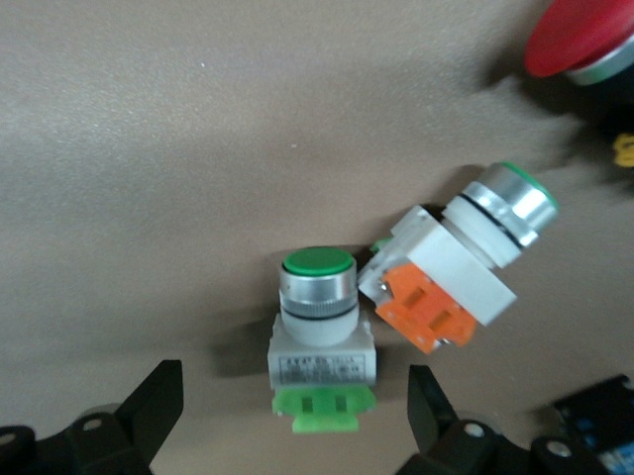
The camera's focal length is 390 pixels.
| the spot at pixel [189, 133] distance from lens | 13.3 centimeters |
| depth of the green-based button at pixel [318, 341] | 12.9 centimeters |
| the orange-based button at pixel [458, 257] depth value | 11.6 centimeters |
| the green-based button at pixel [318, 341] ↔ the spot at pixel [293, 158] distance | 6.4 centimeters |
| camera depth of the red-capped button at pixel [580, 40] | 9.6 centimeters |
| estimated depth of the spot at pixel [369, 434] | 17.3 centimeters |
| lens-to-spot at pixel [123, 318] distance | 15.6 centimeters |
| 3D dist the orange-based button at pixel [458, 257] to the red-capped button at pixel [580, 40] | 6.4 centimeters |
